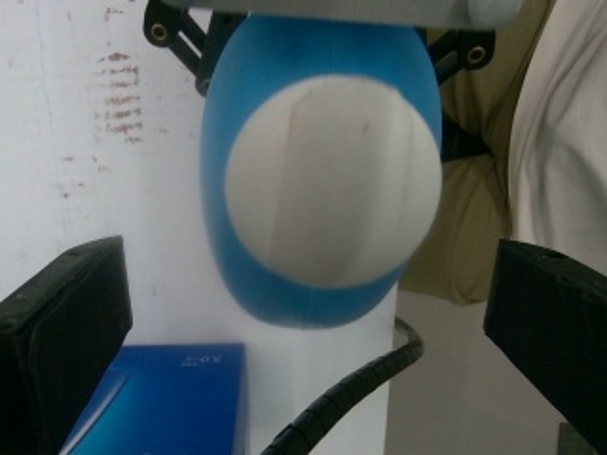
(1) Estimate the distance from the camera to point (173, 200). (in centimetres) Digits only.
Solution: 34.8
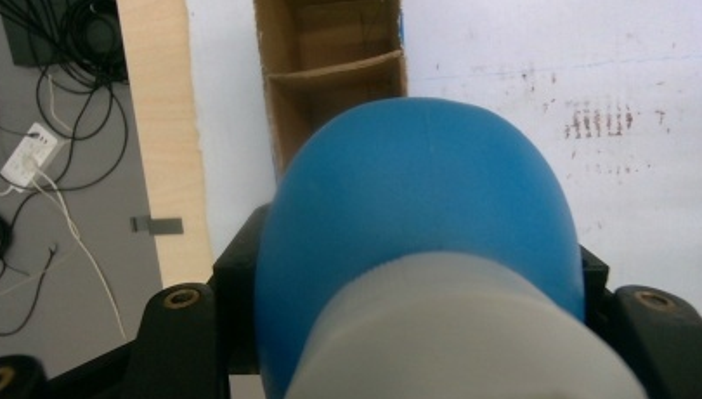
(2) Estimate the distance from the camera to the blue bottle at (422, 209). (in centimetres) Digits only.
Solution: 7.9
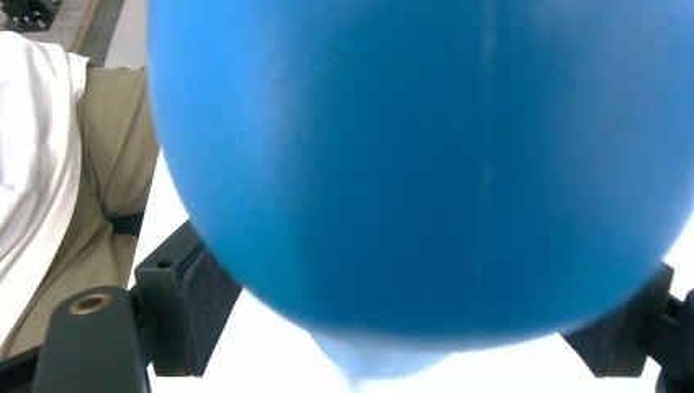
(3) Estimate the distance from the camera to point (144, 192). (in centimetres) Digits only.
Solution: 38.2
